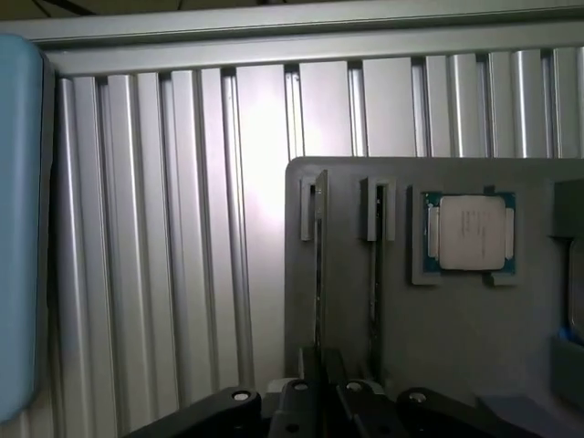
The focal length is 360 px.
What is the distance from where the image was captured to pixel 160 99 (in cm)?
22.7

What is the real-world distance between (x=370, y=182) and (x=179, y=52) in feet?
0.48

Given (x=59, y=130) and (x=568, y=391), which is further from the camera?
(x=59, y=130)

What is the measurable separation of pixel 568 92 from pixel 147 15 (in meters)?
0.27

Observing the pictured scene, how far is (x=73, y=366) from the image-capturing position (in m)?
0.23

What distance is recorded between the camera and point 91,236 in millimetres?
226

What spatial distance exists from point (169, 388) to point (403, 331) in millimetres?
151

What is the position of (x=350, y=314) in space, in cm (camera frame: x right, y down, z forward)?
(3.6, 5.5, 21.6)

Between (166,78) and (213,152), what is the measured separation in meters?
0.06

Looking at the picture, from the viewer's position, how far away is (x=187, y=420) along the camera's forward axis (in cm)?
8.8

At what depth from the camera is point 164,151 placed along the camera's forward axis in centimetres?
22.7

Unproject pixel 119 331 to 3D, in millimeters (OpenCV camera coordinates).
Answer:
(-109, 69, 227)

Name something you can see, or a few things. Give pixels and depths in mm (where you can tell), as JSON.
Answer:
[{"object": "grey holder", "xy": [457, 364], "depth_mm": 216}, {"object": "processor chip", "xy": [470, 234], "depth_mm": 202}, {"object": "ram", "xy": [320, 274]}]

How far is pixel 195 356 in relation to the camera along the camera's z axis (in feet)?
0.74

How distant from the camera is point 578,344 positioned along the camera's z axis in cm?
20.0

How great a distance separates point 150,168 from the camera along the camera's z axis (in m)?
0.23
